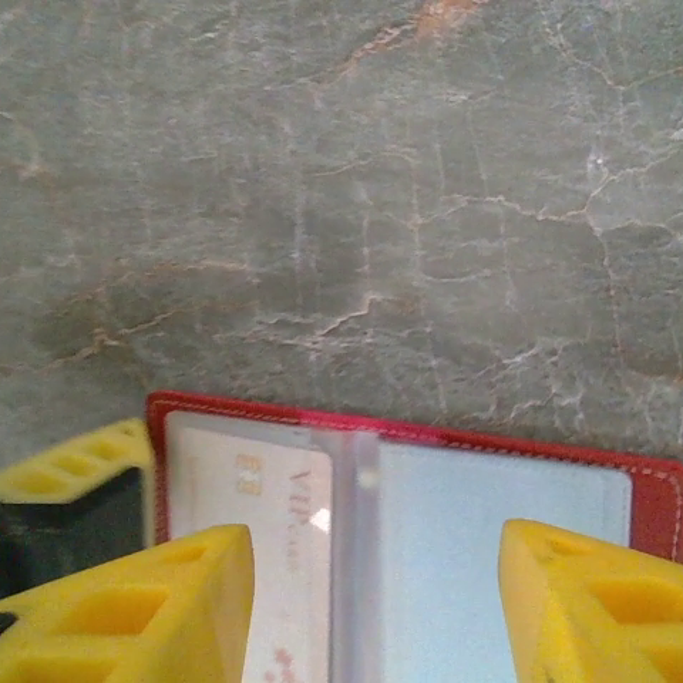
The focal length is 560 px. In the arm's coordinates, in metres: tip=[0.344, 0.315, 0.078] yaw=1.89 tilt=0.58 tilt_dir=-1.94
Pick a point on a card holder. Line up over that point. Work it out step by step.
Card holder: at (480, 484)
Where the gripper would land: (466, 458)
Offset right in the picture ≈ 0.003 m
Offset up in the picture ≈ -0.005 m
Picture right, in the arm's axes = (cos(yaw), sin(yaw)) = (cos(1.89), sin(1.89)) = (-0.314, 0.949)
Picture up, in the arm's axes = (-sin(yaw), cos(yaw)) = (-0.949, -0.314)
Move = offset right · picture right + offset up · picture up = 0.003 · (-0.314, 0.949) + (-0.005) · (-0.949, -0.314) = (0.004, 0.004) m
Goal = tip + move = (0.344, 0.315) + (0.004, 0.004) = (0.348, 0.319) m
Distance to move = √(0.004² + 0.004²) = 0.006 m
Lined up before moving (within 0.02 m)? 0.006 < 0.02, so yes
